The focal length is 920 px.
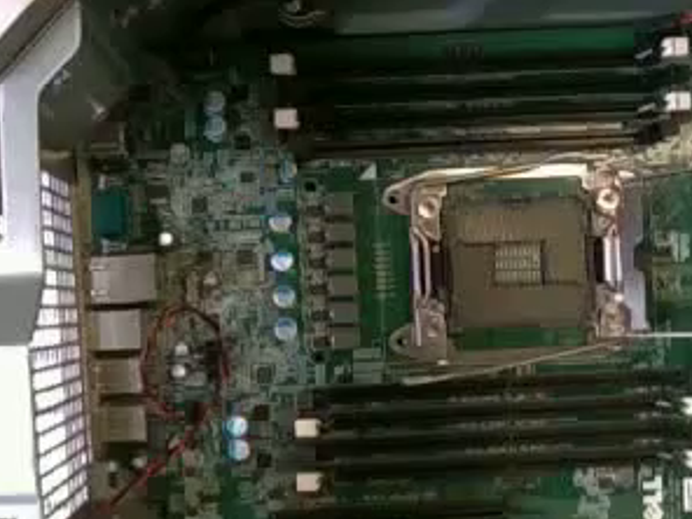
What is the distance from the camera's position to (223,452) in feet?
1.178

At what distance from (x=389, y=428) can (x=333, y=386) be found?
2.8 centimetres

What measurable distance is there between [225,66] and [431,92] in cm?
8.1

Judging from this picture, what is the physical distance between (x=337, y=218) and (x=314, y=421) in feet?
0.260

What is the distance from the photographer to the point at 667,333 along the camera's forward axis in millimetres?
345

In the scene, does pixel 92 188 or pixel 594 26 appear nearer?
pixel 92 188

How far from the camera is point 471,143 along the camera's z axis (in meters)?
0.370

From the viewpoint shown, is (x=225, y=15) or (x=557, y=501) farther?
(x=557, y=501)

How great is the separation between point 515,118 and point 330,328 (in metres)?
0.110

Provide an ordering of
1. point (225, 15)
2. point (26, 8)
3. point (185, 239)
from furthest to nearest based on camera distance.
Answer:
point (185, 239) → point (225, 15) → point (26, 8)

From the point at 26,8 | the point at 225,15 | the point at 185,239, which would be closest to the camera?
the point at 26,8

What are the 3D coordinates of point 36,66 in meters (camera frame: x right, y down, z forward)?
(-0.077, -0.047, 0.227)

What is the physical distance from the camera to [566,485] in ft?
1.201

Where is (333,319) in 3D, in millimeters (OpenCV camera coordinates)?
(-5, 24, 358)

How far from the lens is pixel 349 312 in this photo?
35.9 cm

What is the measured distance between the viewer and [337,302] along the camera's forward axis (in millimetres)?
360

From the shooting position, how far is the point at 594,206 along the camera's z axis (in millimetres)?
370

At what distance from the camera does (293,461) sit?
359mm

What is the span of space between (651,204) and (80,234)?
221 millimetres

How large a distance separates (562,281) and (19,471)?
23.2 cm

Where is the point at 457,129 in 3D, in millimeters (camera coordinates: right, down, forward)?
(43, -50, 370)

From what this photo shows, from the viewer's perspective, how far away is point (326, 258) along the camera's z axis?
36.2 cm
